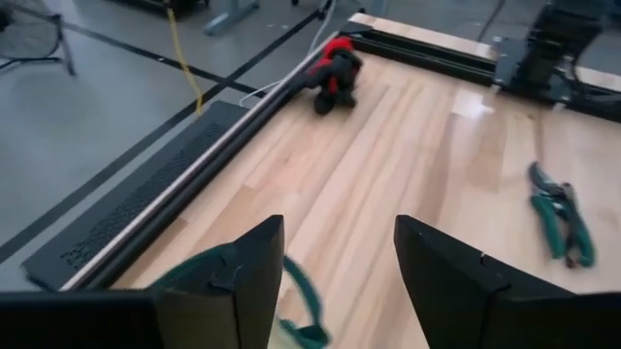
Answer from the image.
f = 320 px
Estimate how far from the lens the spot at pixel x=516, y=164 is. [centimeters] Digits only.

45.1

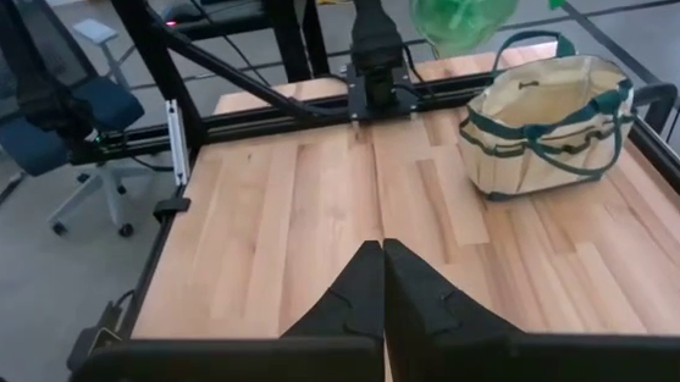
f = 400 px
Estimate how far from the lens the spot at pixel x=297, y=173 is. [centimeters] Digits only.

67.0

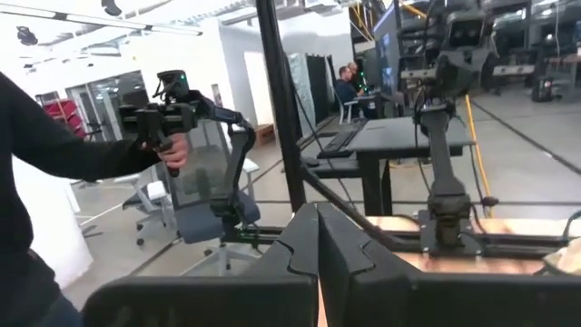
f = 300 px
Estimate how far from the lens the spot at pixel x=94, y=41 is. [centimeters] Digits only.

457.3

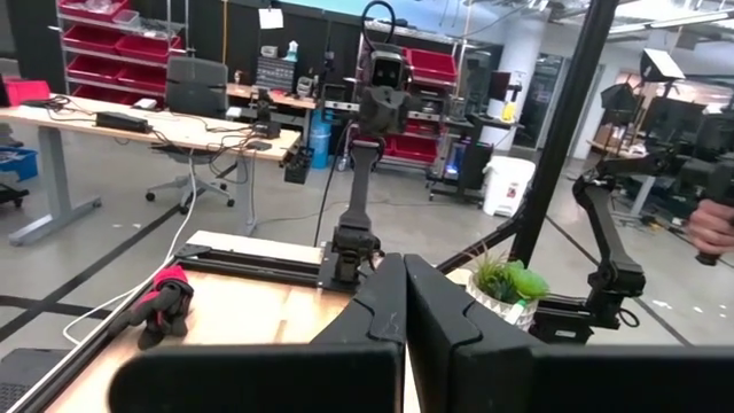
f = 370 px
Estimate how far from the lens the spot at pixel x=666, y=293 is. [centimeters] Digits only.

299.5

